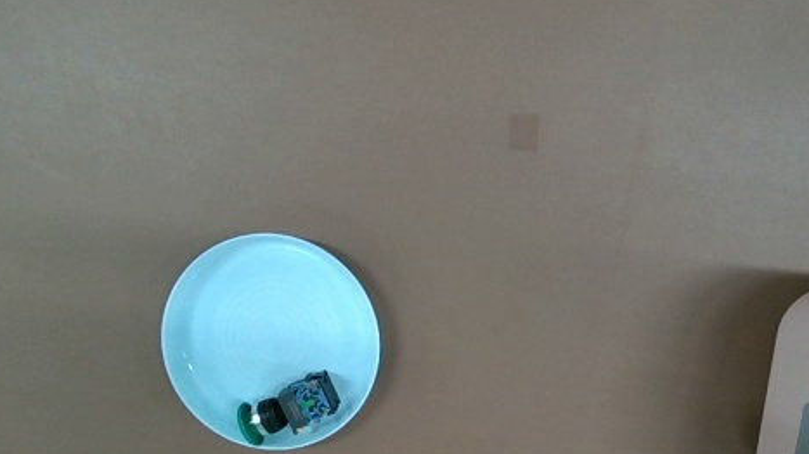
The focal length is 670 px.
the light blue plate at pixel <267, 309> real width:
0.184 meters.
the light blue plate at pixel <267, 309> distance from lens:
0.573 meters.
